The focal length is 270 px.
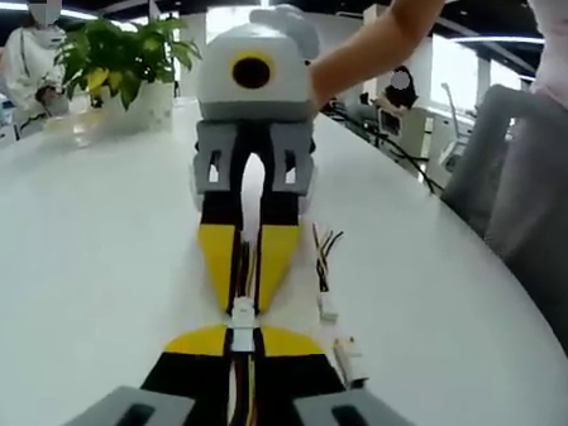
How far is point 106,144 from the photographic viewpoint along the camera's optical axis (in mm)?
463

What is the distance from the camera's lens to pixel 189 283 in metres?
0.15

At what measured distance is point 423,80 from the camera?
4391 mm

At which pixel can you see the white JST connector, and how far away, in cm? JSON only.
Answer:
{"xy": [243, 316], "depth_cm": 12.8}

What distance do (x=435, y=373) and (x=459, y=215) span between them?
24.5 cm

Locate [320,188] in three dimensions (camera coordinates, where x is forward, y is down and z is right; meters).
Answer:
(0.301, -0.027, 0.042)

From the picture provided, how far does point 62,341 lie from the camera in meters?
0.09

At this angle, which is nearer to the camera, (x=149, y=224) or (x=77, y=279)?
(x=77, y=279)

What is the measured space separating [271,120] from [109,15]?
241.92 inches

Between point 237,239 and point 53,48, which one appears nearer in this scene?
point 237,239

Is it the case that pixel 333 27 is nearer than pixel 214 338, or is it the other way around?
pixel 214 338

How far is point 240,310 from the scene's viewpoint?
13.1cm

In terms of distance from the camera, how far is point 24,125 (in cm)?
78.7

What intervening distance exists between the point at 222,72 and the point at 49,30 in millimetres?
1633

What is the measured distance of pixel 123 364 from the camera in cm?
9.6

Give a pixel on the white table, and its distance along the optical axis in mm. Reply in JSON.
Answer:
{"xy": [34, 255], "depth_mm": 146}

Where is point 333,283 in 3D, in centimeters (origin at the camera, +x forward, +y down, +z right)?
(16.6, 4.5, 3.2)

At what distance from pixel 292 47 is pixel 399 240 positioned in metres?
0.17

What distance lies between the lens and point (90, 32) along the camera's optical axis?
1.239 ft
